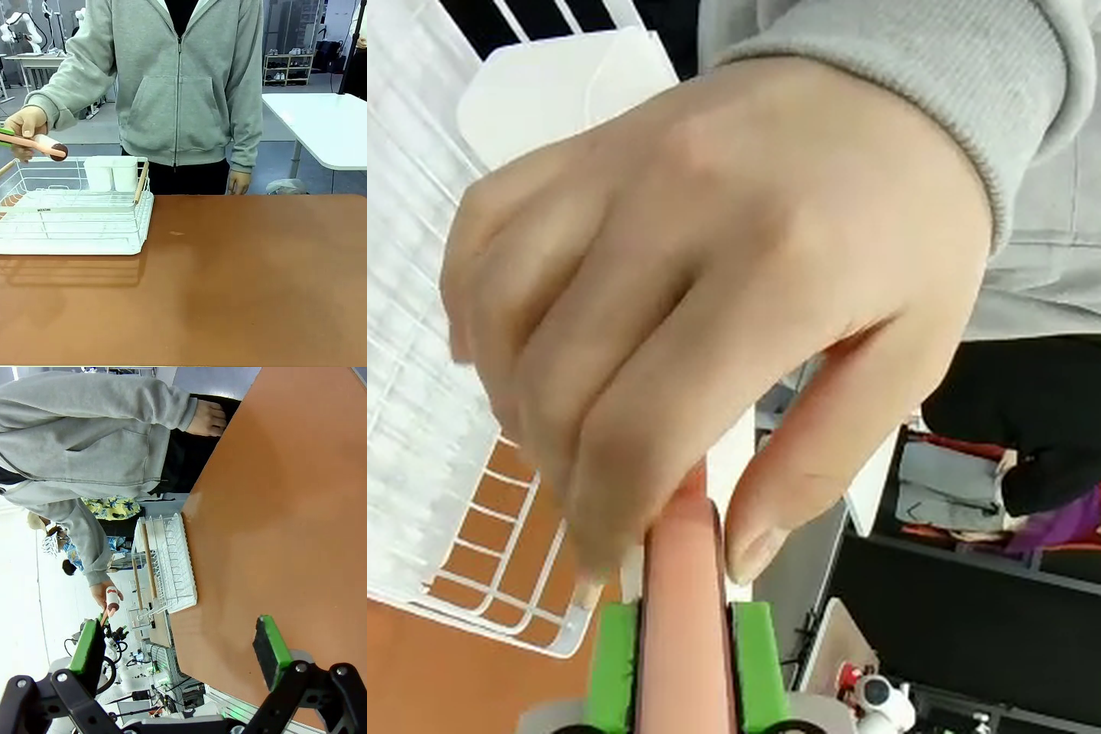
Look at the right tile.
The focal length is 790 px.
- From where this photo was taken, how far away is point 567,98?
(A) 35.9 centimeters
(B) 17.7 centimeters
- A
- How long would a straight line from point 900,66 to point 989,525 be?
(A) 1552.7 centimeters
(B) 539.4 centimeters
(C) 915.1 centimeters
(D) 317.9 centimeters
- D
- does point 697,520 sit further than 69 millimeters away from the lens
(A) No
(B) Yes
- B
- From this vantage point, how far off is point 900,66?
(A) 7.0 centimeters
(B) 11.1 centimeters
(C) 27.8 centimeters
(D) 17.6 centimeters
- D
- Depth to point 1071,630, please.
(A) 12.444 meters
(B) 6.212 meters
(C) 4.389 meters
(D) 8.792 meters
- C
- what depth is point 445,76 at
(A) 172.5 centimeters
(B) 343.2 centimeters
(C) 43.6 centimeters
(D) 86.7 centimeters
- C
